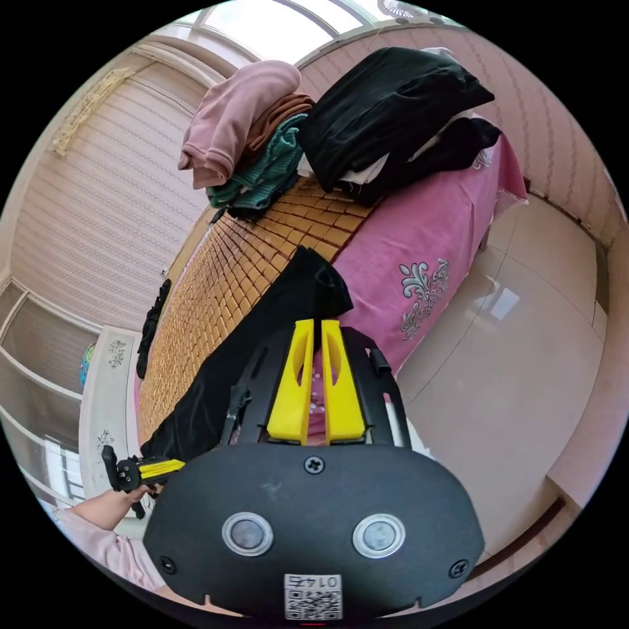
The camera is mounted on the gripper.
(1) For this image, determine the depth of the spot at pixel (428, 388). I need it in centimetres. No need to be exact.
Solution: Maybe 44 cm.
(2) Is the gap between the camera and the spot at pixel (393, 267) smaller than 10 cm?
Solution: No
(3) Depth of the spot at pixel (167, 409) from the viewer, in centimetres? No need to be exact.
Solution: I'd say 39 cm.
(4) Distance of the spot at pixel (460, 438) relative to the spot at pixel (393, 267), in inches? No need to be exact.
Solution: That's roughly 21 in.
